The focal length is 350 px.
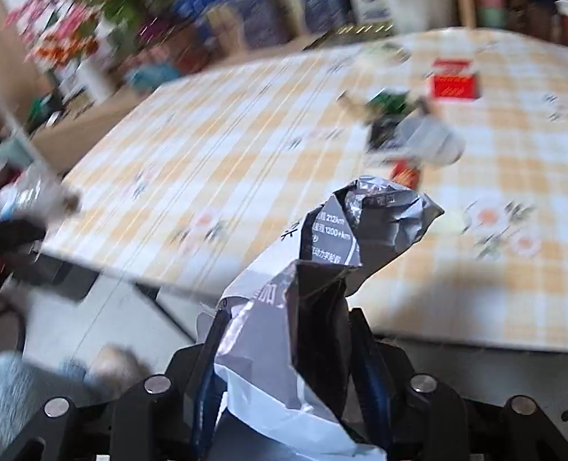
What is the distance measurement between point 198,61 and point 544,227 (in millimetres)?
987

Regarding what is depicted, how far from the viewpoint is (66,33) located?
0.68 meters

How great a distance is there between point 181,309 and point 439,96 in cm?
83.9

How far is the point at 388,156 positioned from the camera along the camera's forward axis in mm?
313

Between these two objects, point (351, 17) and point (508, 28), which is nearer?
point (508, 28)

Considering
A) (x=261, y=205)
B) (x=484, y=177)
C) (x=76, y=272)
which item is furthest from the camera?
(x=76, y=272)

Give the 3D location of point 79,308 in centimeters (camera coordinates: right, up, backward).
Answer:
(-75.3, -28.2, -108.2)

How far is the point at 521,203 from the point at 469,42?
0.42 metres

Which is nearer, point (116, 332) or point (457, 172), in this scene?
point (457, 172)

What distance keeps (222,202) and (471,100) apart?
12.75 inches

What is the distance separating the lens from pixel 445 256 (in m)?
0.23

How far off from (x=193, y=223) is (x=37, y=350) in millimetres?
1159

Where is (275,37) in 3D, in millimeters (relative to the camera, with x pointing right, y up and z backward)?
(-25, 525, -831)

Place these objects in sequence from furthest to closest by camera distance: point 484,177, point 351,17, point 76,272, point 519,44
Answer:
point 76,272 > point 351,17 > point 519,44 > point 484,177

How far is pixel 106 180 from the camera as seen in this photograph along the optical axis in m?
0.52

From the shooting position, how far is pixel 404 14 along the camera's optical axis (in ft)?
1.81

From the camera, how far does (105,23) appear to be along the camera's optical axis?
3.276 feet

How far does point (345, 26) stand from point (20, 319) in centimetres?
165.2

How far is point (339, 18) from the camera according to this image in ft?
2.54

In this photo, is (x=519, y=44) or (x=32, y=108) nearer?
(x=519, y=44)

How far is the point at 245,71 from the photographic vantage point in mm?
672

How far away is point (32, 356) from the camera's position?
3.245 feet

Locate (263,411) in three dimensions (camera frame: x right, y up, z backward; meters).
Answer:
(-0.005, -0.042, -0.073)
